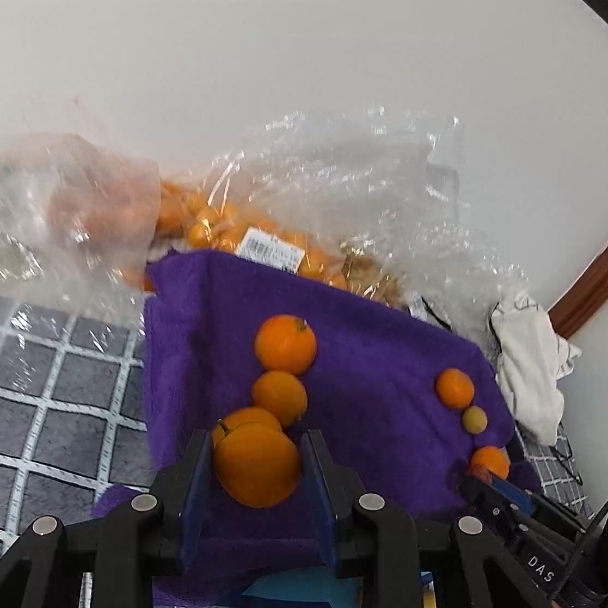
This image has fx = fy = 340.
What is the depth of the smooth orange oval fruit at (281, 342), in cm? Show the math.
Actual span ≈ 4.2 cm
Opposite edges: (255, 337), (316, 349)
Apparent span = √((316 - 255)² + (349 - 337)²) = 62 px
Distance from the camera = focal length × actual span / apparent span = 340 × 4.2 / 62 = 23.0 cm
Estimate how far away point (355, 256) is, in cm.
34.7
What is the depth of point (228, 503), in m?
0.164
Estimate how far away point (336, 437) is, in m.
0.218
